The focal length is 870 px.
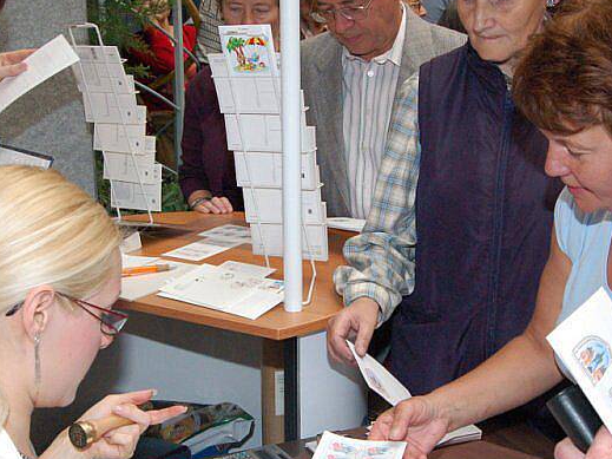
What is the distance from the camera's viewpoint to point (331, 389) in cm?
232

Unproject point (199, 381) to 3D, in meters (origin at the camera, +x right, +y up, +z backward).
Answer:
(-0.38, -0.54, -3.10)

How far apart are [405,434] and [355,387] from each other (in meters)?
0.81

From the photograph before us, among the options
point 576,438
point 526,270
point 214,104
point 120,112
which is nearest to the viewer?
point 576,438

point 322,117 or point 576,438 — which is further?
point 322,117

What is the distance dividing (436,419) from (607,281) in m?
0.41

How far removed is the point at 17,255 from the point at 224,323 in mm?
1006

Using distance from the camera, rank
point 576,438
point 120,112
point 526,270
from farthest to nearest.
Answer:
1. point 120,112
2. point 526,270
3. point 576,438

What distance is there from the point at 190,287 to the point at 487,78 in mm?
981

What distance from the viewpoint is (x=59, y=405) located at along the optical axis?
1.42m

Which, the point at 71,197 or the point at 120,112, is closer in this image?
the point at 71,197

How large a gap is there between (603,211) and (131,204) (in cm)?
170

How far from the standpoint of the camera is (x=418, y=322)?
7.18 ft

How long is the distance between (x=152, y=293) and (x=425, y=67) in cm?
95

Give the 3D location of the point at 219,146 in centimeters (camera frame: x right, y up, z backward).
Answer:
(-33, 32, -340)

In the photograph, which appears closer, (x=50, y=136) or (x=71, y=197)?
(x=71, y=197)

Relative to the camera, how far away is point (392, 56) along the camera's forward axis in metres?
2.91

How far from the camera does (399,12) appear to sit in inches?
115

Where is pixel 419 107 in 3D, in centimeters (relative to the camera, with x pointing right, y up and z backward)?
(28, 30, -213)

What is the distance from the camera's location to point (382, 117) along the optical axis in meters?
2.91

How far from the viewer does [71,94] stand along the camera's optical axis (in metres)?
3.47

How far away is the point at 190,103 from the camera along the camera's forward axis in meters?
3.45

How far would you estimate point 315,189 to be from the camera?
233 cm
